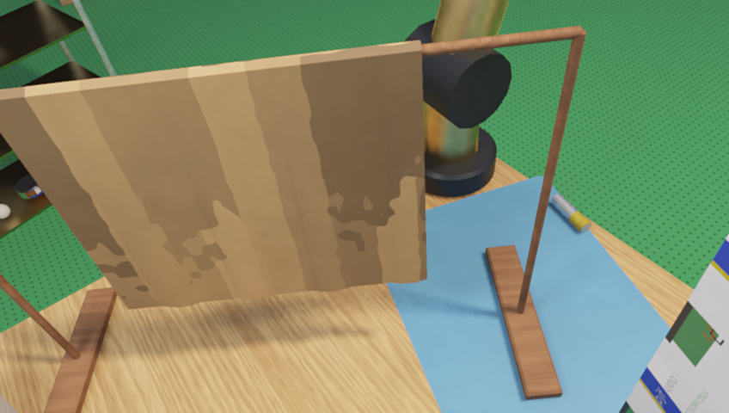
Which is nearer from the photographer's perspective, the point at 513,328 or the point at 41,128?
the point at 41,128

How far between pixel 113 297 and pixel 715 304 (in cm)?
53.4

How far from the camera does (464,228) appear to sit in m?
0.591

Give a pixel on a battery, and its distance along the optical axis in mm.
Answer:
(571, 213), 574 mm

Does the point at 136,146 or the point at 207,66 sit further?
the point at 136,146

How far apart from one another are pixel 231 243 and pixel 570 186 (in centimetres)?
127.3

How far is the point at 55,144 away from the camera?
1.054ft

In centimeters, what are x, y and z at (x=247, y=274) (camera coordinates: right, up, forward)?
(-9.1, -5.2, 41.4)

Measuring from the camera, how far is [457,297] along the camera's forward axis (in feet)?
1.743

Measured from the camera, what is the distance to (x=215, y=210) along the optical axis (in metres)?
0.366

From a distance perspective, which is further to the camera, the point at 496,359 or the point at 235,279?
the point at 496,359

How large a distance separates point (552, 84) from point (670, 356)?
65.38 inches

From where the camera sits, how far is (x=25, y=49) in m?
1.414

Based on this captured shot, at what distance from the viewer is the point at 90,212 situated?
36.3cm

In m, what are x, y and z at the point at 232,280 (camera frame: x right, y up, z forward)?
(-0.104, -0.058, 0.422)

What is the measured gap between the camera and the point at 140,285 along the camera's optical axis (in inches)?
16.58

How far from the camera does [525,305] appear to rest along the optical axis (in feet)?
1.655

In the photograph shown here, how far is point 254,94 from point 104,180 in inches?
4.71
